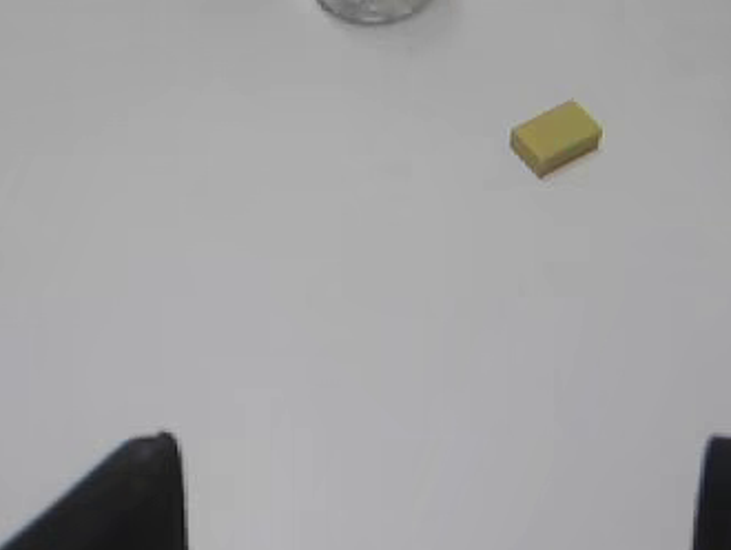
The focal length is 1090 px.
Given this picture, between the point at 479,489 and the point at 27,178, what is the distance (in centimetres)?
22.1

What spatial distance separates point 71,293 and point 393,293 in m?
0.12

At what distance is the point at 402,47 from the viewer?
0.49m

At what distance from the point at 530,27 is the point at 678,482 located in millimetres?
225

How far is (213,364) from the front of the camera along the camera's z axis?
393 mm

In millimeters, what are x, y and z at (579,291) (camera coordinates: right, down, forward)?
(81, 6, 408)

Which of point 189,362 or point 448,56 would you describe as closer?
point 189,362

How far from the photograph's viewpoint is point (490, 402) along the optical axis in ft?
1.25

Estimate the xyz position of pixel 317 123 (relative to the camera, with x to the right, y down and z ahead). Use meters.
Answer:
(-0.020, -0.064, 0.460)

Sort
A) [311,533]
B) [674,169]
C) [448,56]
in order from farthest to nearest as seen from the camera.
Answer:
[448,56]
[674,169]
[311,533]

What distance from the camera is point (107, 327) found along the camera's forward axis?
1.323 feet

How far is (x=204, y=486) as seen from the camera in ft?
1.20

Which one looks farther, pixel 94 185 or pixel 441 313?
pixel 94 185

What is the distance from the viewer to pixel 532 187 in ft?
1.44

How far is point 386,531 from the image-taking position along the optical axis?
1.169 feet

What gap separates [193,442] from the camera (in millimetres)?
376

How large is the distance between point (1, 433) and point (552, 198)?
22.2 cm

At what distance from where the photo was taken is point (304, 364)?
392mm

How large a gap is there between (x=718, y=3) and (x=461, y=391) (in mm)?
242

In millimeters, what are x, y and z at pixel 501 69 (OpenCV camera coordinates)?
(60, -91, 477)

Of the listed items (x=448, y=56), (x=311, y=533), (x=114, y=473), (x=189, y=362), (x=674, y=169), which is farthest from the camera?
(x=448, y=56)

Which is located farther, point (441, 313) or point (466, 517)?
point (441, 313)
